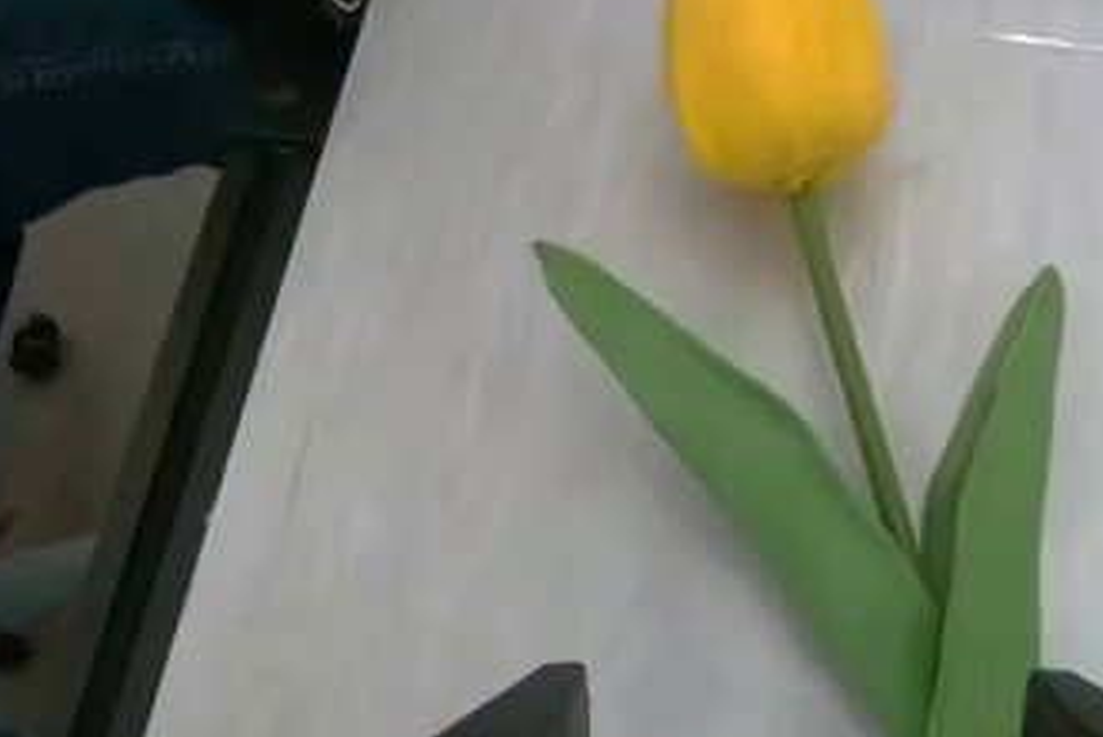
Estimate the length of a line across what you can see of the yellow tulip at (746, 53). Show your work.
Actual span: about 3.4 cm
Edge pixels: (664, 53), (888, 53)
Apparent span = 888 - 664 = 224 px
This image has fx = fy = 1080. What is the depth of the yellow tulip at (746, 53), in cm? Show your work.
Depth = focal length * actual span / apparent span = 1080 * 3.4 / 224 = 16.4 cm
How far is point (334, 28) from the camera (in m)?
0.20
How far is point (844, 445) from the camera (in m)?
0.17
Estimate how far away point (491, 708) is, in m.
0.09
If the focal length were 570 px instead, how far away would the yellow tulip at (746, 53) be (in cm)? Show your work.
Depth = focal length * actual span / apparent span = 570 * 3.4 / 224 = 8.7 cm
